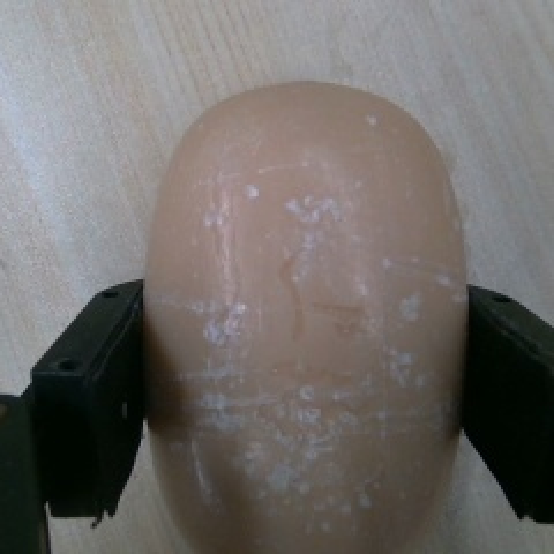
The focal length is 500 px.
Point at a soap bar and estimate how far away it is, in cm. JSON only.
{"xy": [305, 285], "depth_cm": 6.7}
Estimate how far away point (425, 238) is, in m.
0.07
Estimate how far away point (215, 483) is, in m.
0.07
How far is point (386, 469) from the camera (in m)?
0.07
